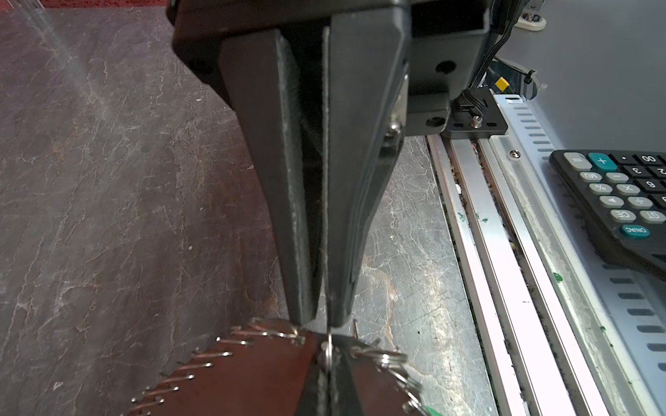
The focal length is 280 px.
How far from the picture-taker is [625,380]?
0.610 feet

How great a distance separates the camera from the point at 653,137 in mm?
308

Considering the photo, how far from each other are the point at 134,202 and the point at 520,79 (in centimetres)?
46.6

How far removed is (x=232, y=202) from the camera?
0.267m

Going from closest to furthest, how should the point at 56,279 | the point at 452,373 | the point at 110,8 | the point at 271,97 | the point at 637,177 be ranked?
the point at 271,97 < the point at 452,373 < the point at 56,279 < the point at 637,177 < the point at 110,8

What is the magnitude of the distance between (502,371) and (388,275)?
92 mm

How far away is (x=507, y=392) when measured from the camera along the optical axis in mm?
183

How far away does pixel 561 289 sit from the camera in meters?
0.216

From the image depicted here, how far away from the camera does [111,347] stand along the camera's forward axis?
19.9cm

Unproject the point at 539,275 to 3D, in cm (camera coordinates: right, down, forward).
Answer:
(16.1, 4.9, 22.6)

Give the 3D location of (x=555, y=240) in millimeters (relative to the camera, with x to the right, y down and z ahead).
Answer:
(183, 25, 239)

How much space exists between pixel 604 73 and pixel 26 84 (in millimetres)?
773

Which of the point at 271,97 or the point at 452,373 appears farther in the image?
the point at 452,373

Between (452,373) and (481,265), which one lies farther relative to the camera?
(481,265)

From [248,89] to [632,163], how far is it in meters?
0.343

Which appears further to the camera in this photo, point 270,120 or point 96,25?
point 96,25

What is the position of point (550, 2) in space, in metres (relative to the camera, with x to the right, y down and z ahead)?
(0.374, -0.331, 0.494)

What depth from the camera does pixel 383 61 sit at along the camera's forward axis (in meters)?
0.072

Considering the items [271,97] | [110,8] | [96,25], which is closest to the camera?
[271,97]

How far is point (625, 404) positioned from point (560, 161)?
0.591ft

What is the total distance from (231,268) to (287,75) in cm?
18.4

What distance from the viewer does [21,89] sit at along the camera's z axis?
0.373 m

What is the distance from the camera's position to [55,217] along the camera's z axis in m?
0.259
